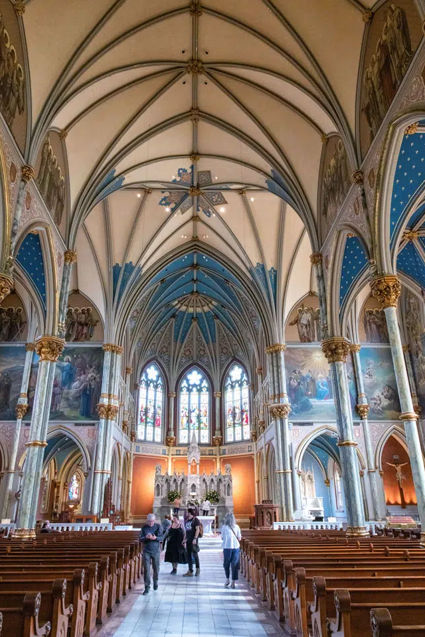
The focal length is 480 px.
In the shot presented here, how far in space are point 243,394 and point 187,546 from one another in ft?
90.9

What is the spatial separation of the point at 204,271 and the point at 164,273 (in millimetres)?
3365

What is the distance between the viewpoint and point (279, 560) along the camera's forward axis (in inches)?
258

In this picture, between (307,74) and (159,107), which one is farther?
(159,107)

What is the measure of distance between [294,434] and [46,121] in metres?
18.3

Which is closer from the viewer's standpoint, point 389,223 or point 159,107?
point 389,223

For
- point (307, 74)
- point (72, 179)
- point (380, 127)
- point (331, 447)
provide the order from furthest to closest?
point (331, 447) > point (72, 179) > point (307, 74) > point (380, 127)

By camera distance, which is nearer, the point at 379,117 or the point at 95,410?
the point at 379,117

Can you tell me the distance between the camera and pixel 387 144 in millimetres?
11980

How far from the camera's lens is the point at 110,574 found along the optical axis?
7.38 meters

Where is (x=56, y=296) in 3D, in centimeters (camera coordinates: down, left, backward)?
(-75, 536, -1636)

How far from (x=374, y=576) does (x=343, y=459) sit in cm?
1056

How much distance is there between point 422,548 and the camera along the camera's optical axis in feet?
30.3

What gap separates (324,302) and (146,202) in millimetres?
11535

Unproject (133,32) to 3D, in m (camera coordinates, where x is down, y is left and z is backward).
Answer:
(-8.88, 2.45, -14.83)

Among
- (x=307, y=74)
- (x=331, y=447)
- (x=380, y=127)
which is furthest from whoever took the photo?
(x=331, y=447)

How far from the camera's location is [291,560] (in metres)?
6.34

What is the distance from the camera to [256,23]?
1473 cm

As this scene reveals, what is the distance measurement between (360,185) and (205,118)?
335 inches

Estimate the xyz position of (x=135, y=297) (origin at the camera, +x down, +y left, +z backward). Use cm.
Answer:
(-114, 426, -2642)

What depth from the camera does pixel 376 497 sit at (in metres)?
23.1

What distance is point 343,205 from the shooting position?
15.3m

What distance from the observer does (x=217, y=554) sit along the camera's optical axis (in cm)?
1740
